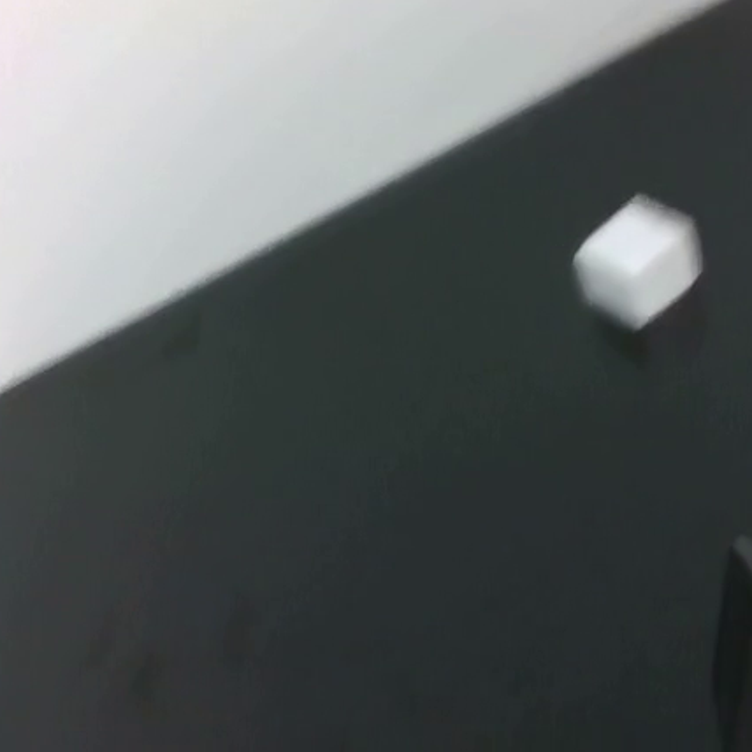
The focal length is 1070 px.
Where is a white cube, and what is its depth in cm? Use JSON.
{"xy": [638, 260], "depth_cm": 44.4}
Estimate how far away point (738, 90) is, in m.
0.558
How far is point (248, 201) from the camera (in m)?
0.593
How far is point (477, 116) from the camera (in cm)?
61.7
